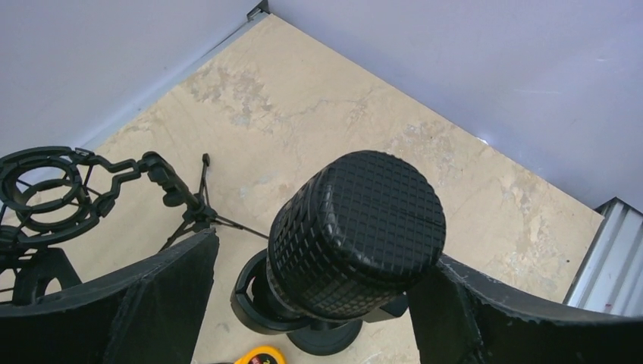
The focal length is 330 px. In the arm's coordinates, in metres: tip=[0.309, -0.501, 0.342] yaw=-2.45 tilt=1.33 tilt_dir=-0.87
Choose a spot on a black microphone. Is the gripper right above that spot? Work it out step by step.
Black microphone: pixel (358, 230)
Spot straight below the gripper: (322, 315)
Gap right in the image ≈ 0.016 m
Gap up in the image ≈ -0.022 m (as if seen from straight overhead; perspective puts the point's pixel above the landing spot)
Image right, in the arm's axes = (cos(yaw), sin(yaw)) = (cos(-2.45), sin(-2.45)) = (-0.770, -0.638)
Image up, in the arm's axes = (-sin(yaw), cos(yaw)) = (0.638, -0.770)
Move = gap right × image right + gap up × image up = 0.016 × (-0.770, -0.638) + (-0.022) × (0.638, -0.770) = (-0.026, 0.007) m
New position = tip + move = (0.309, -0.501) + (-0.026, 0.007) = (0.283, -0.494) m
Length of the move = √((-0.026)² + 0.007²) = 0.027 m
Lined up (within 0.02 m)? 0.027 ≥ 0.02, so no
